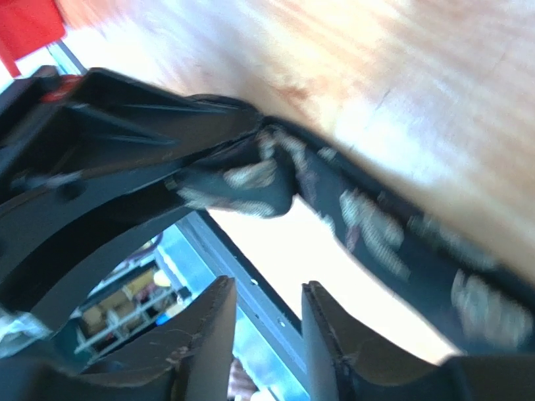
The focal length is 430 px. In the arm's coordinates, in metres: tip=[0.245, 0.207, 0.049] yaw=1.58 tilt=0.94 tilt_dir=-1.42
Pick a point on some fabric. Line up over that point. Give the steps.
Fabric: pixel (488, 311)
Where the gripper would land: (337, 236)
Offset right in the picture ≈ 0.053 m
Offset up in the picture ≈ 0.027 m (measured parallel to the ground, though from here the point appears below the landing spot)
Picture right, in the arm's axes = (cos(yaw), sin(yaw)) = (cos(1.58), sin(1.58)) = (-0.009, 1.000)
Picture up, in the arm's axes = (-sin(yaw), cos(yaw)) = (-1.000, -0.009)
Move = offset right × picture right + offset up × picture up = 0.053 × (-0.009, 1.000) + 0.027 × (-1.000, -0.009) = (-0.027, 0.053) m
Target = tip + move = (0.245, 0.207) + (-0.027, 0.053) = (0.218, 0.260) m
Length of the move = √((-0.027)² + 0.053²) = 0.059 m
Lined up already (within 0.02 m)? 0.059 ≥ 0.02, so no
